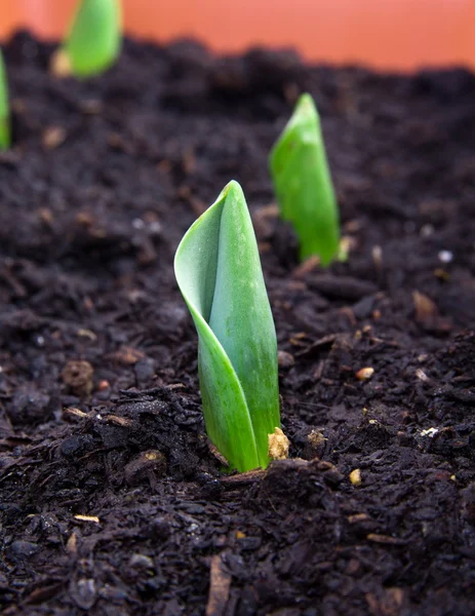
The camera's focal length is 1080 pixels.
Operator: How far away does the green sprout at x=232, y=331 sit from the point where this was shot? Tell me briefly.
Robot: 240mm.
Operator: How long would the green sprout at x=232, y=331 be if I held it up to a ruler? Answer in a sentence.
Robot: I'd say 62mm.
